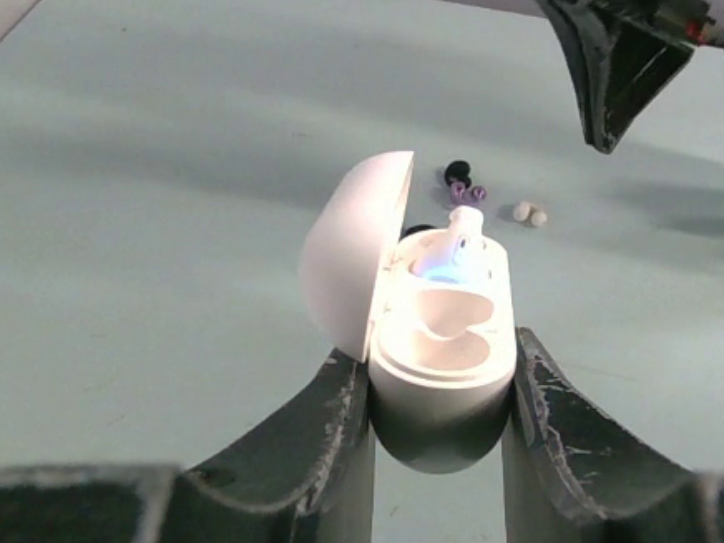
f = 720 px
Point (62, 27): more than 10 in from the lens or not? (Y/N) Y
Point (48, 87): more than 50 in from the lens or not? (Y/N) N
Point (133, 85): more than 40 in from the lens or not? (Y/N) N
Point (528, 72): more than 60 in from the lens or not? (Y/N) N
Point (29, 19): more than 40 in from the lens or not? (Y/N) N
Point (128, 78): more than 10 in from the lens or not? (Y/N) Y
